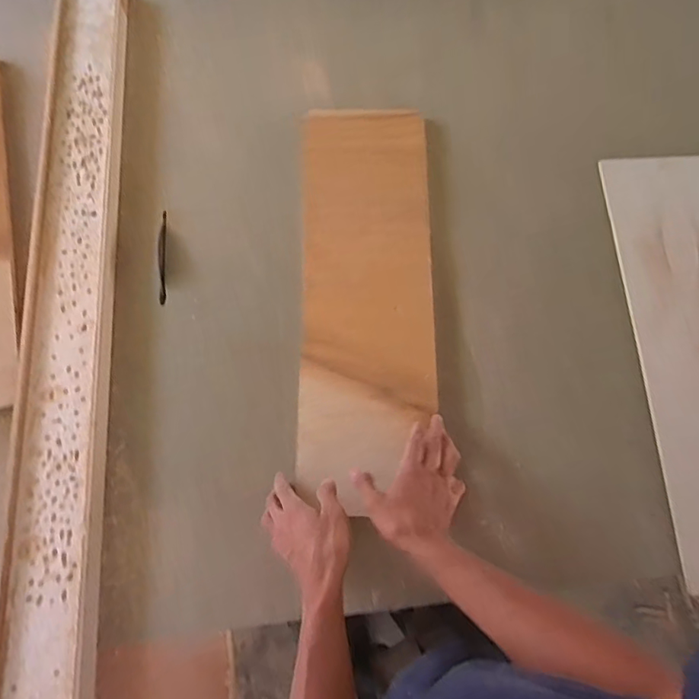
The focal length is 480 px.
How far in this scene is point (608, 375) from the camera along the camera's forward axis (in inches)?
27.04

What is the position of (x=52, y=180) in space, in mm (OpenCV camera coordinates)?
(-468, -268, 764)

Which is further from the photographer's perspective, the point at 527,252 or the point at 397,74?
the point at 397,74

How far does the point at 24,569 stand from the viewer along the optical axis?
0.620m

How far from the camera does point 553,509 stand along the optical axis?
0.646 meters

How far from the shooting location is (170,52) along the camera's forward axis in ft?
2.733

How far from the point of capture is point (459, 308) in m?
0.722

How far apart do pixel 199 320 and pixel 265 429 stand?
0.623ft

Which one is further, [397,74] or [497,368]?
[397,74]

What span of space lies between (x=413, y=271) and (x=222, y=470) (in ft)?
1.286

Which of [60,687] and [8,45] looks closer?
[60,687]

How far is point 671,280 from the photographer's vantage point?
70.7cm

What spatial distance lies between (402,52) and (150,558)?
92.8 cm

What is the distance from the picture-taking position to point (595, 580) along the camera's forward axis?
619mm

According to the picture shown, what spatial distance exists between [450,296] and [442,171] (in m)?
0.210

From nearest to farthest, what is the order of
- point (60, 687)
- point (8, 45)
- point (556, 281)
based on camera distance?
point (60, 687), point (556, 281), point (8, 45)

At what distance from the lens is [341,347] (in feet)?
2.240

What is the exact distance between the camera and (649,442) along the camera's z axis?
0.667 metres

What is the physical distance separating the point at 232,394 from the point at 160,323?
6.02 inches

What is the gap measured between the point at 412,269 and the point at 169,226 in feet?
1.261

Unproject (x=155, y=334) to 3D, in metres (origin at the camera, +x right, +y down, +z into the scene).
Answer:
(-0.282, -0.023, 0.710)

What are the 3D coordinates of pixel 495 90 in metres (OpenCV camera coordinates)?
(0.255, -0.452, 0.811)

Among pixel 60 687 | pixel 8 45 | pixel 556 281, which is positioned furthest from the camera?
pixel 8 45
